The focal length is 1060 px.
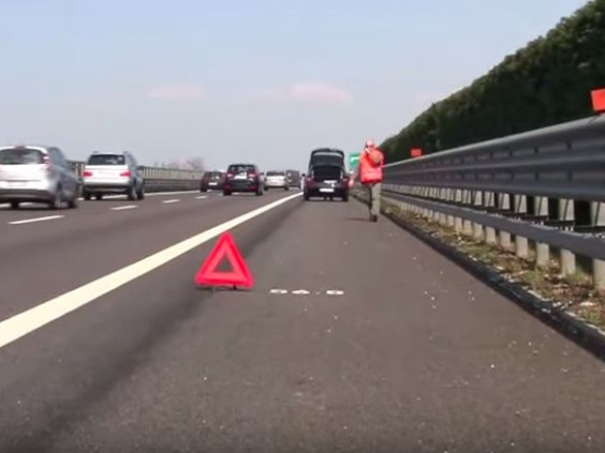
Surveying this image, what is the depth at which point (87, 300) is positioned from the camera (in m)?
9.36

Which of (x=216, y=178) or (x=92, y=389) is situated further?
(x=216, y=178)

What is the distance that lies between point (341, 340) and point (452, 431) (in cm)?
248

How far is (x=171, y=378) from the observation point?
20.3 ft

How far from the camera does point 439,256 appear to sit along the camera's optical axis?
14.4 meters

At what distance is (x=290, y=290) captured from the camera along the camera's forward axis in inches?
406

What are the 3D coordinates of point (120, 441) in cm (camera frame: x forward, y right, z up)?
(487, -83, -99)

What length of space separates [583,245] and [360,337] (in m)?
2.27

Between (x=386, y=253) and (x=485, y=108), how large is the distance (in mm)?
13666

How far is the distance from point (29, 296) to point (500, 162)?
6.64 meters

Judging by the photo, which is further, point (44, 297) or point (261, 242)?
point (261, 242)

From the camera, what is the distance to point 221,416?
17.6ft

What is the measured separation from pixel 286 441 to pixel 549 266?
6.82 m

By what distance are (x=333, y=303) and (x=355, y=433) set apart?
4.37m

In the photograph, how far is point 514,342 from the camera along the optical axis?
24.5 feet

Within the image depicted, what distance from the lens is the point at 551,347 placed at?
723cm

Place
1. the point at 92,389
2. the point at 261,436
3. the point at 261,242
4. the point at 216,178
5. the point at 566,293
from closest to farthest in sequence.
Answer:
the point at 261,436, the point at 92,389, the point at 566,293, the point at 261,242, the point at 216,178

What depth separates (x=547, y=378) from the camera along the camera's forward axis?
627 centimetres

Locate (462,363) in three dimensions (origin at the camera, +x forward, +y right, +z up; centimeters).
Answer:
(673, 101, -87)

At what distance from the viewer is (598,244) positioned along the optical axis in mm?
8283

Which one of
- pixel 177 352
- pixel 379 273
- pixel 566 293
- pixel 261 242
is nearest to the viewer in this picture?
pixel 177 352

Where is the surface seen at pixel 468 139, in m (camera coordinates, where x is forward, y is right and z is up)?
(31.10, 4.83, 2.53)

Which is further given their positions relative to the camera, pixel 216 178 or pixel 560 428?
pixel 216 178
